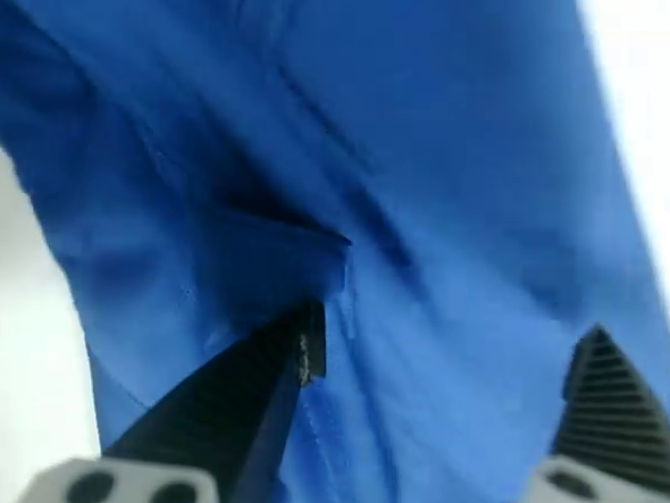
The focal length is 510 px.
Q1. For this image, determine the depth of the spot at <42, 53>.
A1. I'd say 11 cm.

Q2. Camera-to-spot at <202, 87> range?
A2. 12 cm from the camera.

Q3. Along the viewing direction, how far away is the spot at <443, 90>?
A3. That's 12 cm.

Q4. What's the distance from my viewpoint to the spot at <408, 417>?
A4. Maybe 16 cm.

